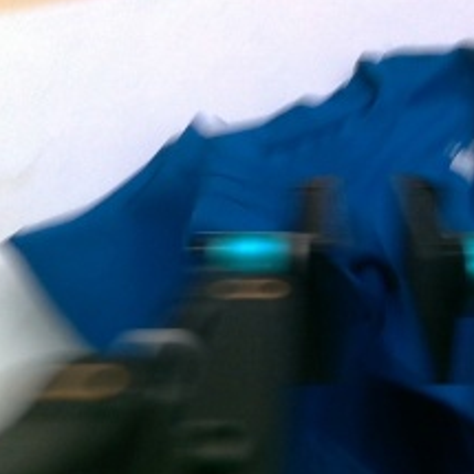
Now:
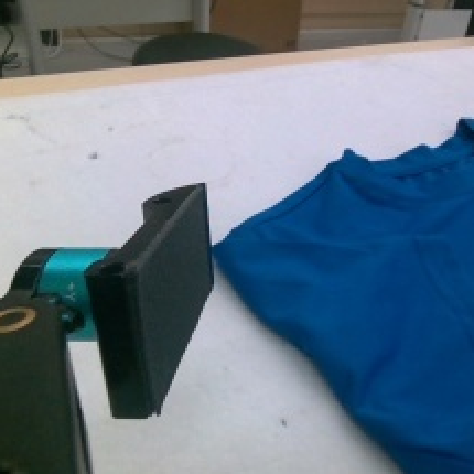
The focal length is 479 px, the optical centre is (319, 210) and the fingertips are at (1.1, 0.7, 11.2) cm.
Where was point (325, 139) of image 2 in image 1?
[179, 98]
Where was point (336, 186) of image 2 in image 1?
[166, 178]
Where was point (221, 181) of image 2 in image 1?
[15, 181]
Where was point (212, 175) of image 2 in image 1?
[6, 171]
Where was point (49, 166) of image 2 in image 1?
out of view
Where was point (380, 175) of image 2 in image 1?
[229, 155]
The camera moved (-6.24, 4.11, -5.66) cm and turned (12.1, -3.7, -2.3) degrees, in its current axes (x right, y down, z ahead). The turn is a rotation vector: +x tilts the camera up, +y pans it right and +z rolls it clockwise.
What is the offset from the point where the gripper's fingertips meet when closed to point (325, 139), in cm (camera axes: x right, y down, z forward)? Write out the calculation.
In image 1: (179, 98)
Lens distortion: small
Corrected for the turn = (179, 98) rotated by (-12.1, 3.7, 2.3) degrees = (218, 197)
Parallax in x = 218 - 325 = -107 px
Pixels from centre = 218 - 319 = -101 px
Depth = (focal length * move right - pixels from centre * move ahead) / parallax = (479 * (-6.24) - (-101) * (-5.66)) / (-107) = (-2988.96 - 571.66) / (-107) = -3560.62 / (-107) = 33.3 cm
Right of the camera = (x - centre x) * depth / focal length = (325 - 319) * 33.3 / 479 = 0.4 cm
Down from the camera = (y - centre y) * depth / focal length = (139 - 210) * 33.3 / 479 = -4.9 cm
Offset = (right, down, depth) - fingertips = (0.4, -4.9, 33.3) - (1.1, 0.7, 11.2) = (-0.7, -5.6, 22.1) cm
Between the fingers? no
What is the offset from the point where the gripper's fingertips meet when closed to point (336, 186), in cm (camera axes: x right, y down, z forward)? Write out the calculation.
In image 1: (166, 178)
Lens distortion: small
Corrected for the turn = (166, 178) rotated by (-12.1, 3.7, 2.3) degrees = (198, 274)
Parallax in x = 198 - 336 = -138 px
Pixels from centre = 198 - 319 = -121 px
Depth = (focal length * move right - pixels from centre * move ahead) / parallax = (479 * (-6.24) - (-121) * (-5.66)) / (-138) = (-2988.96 - 684.86) / (-138) = -3673.82 / (-138) = 26.6 cm
Right of the camera = (x - centre x) * depth / focal length = (336 - 319) * 26.6 / 479 = 0.9 cm
Down from the camera = (y - centre y) * depth / focal length = (186 - 210) * 26.6 / 479 = -1.3 cm
Offset = (right, down, depth) - fingertips = (0.9, -1.3, 26.6) - (1.1, 0.7, 11.2) = (-0.2, -2.0, 15.4) cm
Between the fingers? no
